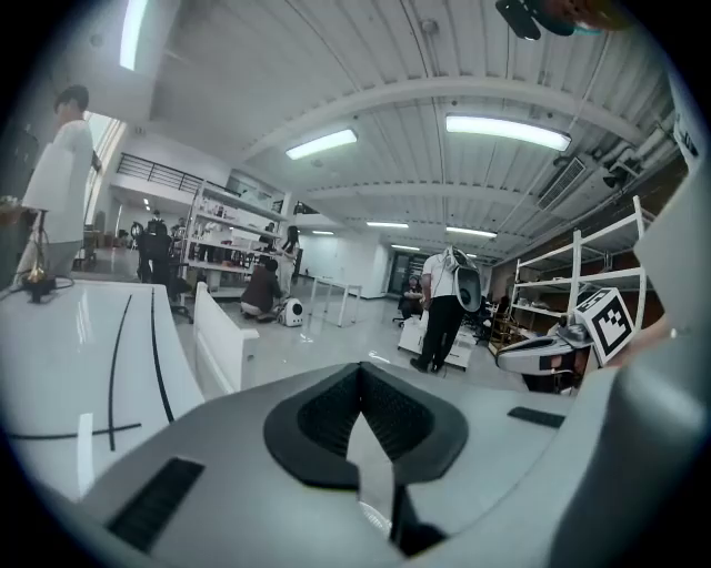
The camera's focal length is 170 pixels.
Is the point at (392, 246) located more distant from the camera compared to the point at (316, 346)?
Yes
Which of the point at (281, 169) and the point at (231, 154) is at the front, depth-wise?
the point at (231, 154)
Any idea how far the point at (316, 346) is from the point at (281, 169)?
Straight line: 364 centimetres.
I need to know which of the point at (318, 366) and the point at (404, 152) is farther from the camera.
The point at (404, 152).
